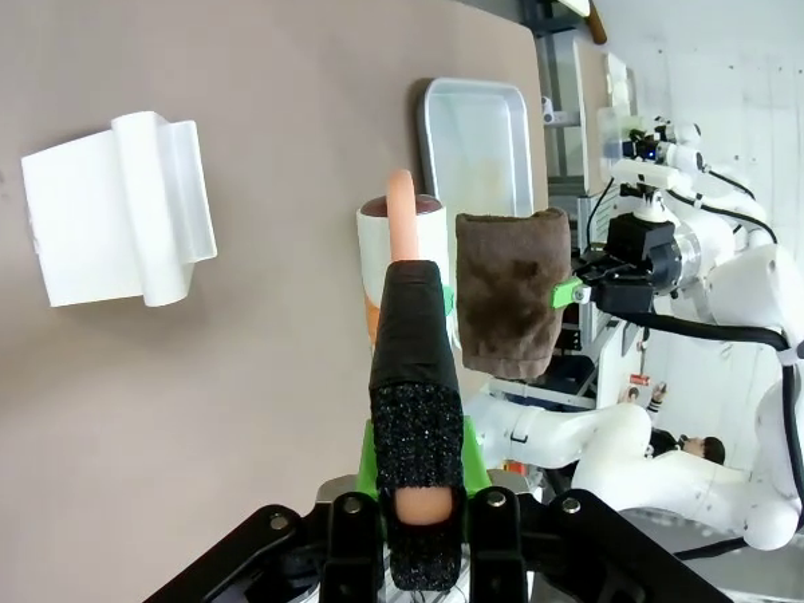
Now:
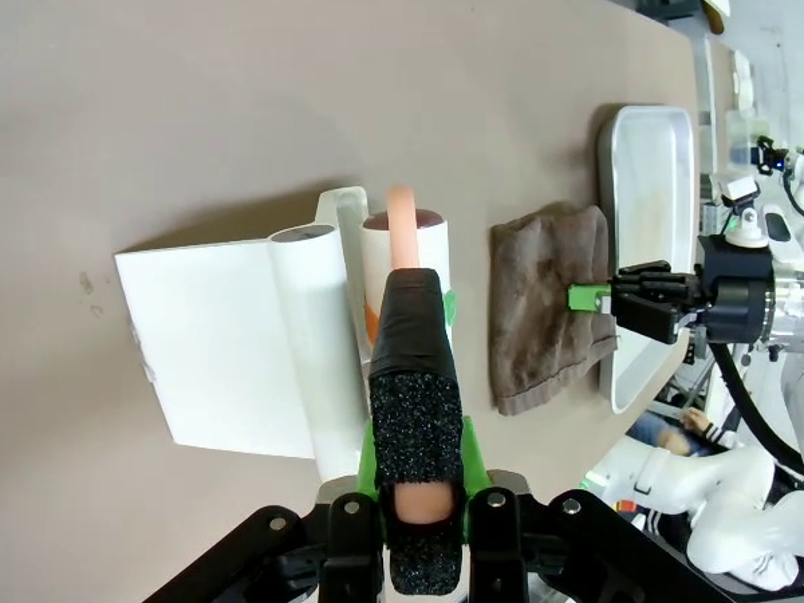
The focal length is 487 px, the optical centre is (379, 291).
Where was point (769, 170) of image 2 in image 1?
[643, 160]
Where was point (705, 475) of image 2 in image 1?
[581, 422]
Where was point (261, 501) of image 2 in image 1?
[121, 375]
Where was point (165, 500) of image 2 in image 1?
[44, 361]
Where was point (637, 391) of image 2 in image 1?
hidden
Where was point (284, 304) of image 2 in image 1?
[122, 160]
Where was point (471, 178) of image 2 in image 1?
[290, 127]
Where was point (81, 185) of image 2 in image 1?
[4, 111]
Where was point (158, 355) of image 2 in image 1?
[44, 230]
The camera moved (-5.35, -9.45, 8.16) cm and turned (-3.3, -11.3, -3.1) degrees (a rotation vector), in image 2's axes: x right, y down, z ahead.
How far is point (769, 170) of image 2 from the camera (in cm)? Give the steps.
Match in image 1: (643, 160)
Lens distortion: too large to triangulate
Estimated depth ≈ 131.2 cm
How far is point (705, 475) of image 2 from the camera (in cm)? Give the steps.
Match in image 1: (581, 422)
Lens distortion: too large to triangulate
Estimated depth ≈ 67.5 cm
